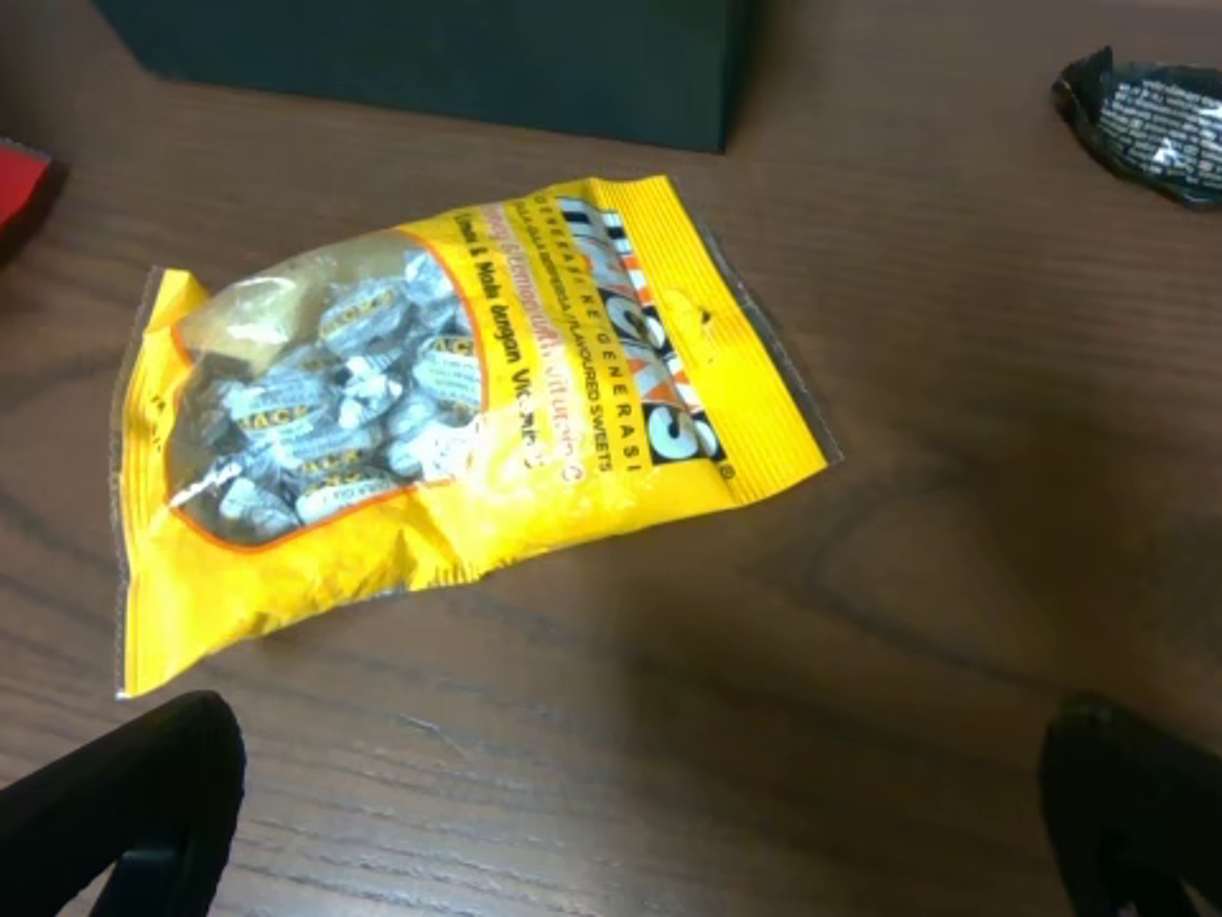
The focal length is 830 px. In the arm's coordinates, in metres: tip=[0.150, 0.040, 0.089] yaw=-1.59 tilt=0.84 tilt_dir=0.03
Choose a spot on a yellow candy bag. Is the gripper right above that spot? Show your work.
Yellow candy bag: at (487, 390)
Going straight down, the gripper lands at: (664, 788)
Gap right in the picture ≈ -0.038 m
Gap up in the picture ≈ 0.083 m
Picture right, in the arm's axes = (cos(yaw), sin(yaw)) = (cos(-1.59), sin(-1.59)) = (-0.019, -1.000)
Picture up, in the arm's axes = (-sin(yaw), cos(yaw)) = (1.000, -0.019)
Move = gap right × picture right + gap up × picture up = -0.038 × (-0.019, -1.000) + 0.083 × (1.000, -0.019) = (0.084, 0.036) m
Goal = tip + move = (0.150, 0.040) + (0.084, 0.036) = (0.234, 0.076) m
Length of the move = √(0.084² + 0.036²) = 0.091 m
Lined up (within 0.02 m)? 0.091 ≥ 0.02, so no
